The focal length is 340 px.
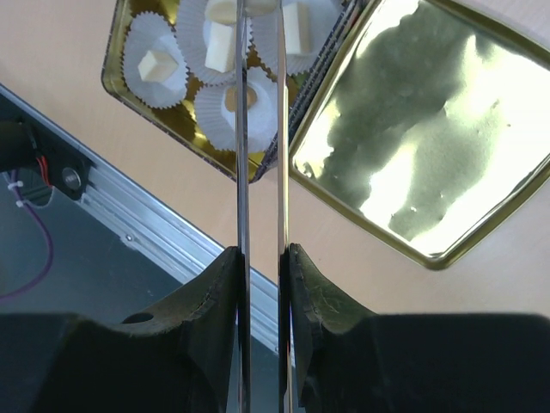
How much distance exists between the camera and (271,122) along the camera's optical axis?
0.287 meters

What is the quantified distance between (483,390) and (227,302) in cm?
8.2

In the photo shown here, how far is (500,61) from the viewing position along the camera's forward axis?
232 millimetres

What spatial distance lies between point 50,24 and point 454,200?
0.443 metres

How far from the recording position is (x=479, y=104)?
247 mm

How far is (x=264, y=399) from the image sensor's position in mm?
468

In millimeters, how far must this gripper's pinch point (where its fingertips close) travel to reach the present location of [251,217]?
213

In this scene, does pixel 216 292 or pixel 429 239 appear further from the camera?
pixel 429 239

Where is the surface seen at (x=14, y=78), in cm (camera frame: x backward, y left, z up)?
(-41.2, 32.2, 16.0)

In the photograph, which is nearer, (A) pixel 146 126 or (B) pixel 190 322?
(B) pixel 190 322

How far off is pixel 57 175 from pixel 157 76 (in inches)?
9.39

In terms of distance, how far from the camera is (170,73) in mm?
307

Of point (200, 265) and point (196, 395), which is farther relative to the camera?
point (200, 265)

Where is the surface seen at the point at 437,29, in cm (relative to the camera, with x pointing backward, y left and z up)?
(-23.9, -11.5, 12.8)

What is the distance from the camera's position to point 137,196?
0.412 metres

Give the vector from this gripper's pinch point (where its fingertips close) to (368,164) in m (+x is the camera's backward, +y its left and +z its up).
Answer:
(-0.145, -0.085, 0.058)

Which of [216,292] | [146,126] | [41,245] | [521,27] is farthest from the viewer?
[41,245]

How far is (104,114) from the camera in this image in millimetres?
382

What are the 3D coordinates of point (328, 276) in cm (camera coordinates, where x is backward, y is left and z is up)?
(-35.5, -5.4, -7.0)

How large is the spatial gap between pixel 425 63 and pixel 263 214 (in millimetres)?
199

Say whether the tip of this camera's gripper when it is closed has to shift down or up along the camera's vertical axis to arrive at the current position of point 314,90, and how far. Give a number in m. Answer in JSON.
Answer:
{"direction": "up", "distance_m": 0.111}

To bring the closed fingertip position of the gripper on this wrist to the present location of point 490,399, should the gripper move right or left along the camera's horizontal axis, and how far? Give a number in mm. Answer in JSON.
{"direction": "right", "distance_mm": 24}

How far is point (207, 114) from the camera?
0.300 metres

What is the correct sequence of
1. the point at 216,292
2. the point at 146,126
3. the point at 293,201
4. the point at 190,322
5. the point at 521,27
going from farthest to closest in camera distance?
the point at 146,126, the point at 293,201, the point at 521,27, the point at 216,292, the point at 190,322

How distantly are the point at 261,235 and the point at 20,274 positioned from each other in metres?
0.489

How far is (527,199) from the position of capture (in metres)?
0.258

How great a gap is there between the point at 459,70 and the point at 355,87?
0.247 feet
